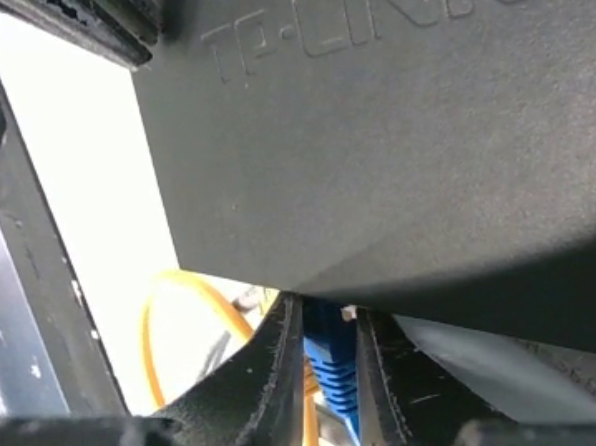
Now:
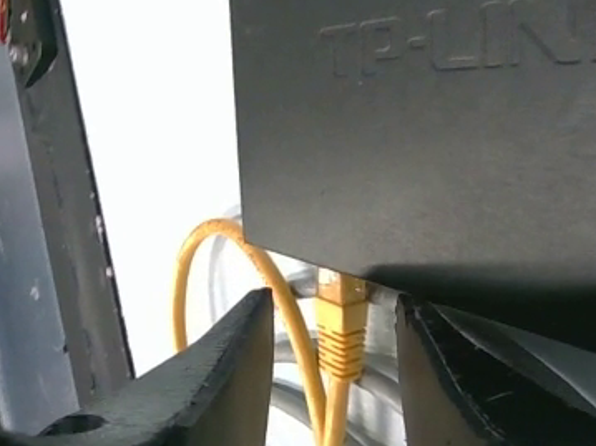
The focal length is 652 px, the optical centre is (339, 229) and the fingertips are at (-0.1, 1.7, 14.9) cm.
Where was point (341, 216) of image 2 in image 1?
[254, 227]
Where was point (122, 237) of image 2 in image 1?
[97, 296]
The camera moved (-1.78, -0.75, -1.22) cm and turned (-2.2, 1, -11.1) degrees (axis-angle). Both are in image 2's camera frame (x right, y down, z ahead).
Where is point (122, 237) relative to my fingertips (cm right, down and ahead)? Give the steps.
In image 1: (97, 296)
Lens distortion: small
With the camera's turn undone = (97, 296) rotated by (2.2, -1, 11.1) degrees = (78, 222)
Parallax in x = 78 − 122 = -44 px
Pixels from centre = 78 − 339 = -261 px
Depth = (focal length × move right − pixels from centre × move ahead) ÷ parallax = (652 × (-1.78) − (-261) × (-1.22)) ÷ (-44) = (-1160.56 − 318.42) ÷ (-44) = -1478.98 ÷ (-44) = 33.6 cm
Right of the camera = (x − centre x) × depth ÷ focal length = (122 − 339) × 33.6 ÷ 652 = -11.2 cm
Down from the camera = (y − centre y) × depth ÷ focal length = (237 − 229) × 33.6 ÷ 652 = 0.4 cm
From the fingertips = (right, down, depth) − fingertips = (-11.2, 0.4, 33.6) − (-0.1, 1.7, 14.9) = (-11.1, -1.3, 18.7) cm
Between the fingers? no
